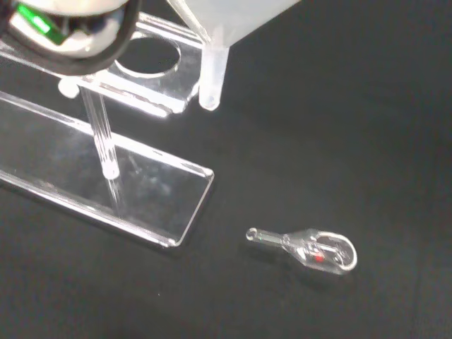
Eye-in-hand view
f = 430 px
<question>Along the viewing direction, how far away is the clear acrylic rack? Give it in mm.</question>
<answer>Estimated at 454 millimetres.</answer>
